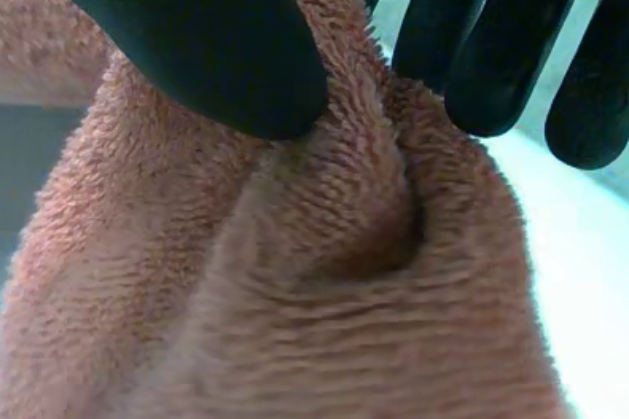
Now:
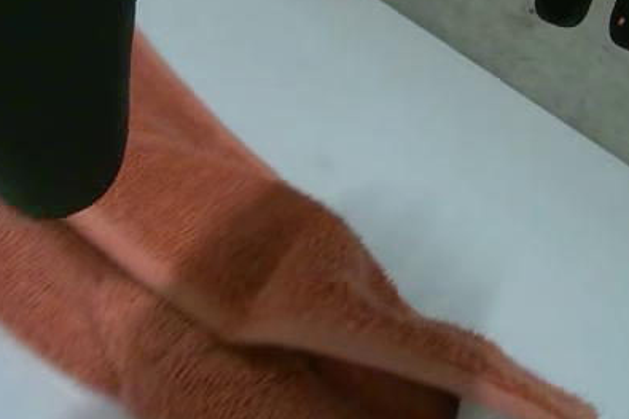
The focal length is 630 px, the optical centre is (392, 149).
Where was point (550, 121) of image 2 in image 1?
[578, 179]
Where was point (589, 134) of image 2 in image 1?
[616, 191]
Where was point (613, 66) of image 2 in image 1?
out of view
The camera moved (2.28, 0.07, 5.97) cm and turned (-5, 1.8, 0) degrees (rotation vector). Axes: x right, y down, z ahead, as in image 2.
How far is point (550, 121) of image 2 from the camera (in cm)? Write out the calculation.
In image 1: (578, 179)
Lens distortion: small
With the camera's turn undone = (578, 179) rotated by (5, -1.8, 0) degrees = (557, 124)
Disparity in x = 557 - 550 = 7 px, too small to triangulate
Depth ≈ 63.4 cm
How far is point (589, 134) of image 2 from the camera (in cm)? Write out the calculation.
In image 1: (616, 191)
Lens distortion: small
With the camera's turn undone = (616, 191) rotated by (5, -1.8, 0) degrees = (594, 136)
Disparity in x = 594 - 589 = 5 px, too small to triangulate
Depth ≈ 64.6 cm
